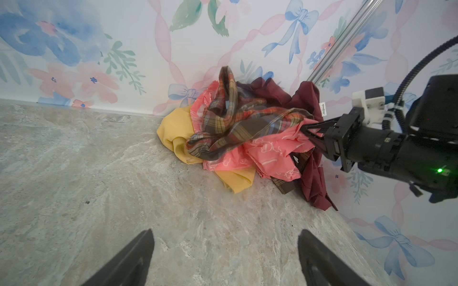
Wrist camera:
Weighing the cloth at <175, 130> against the plaid shirt at <263, 122>, the one closer to the hand is the plaid shirt.
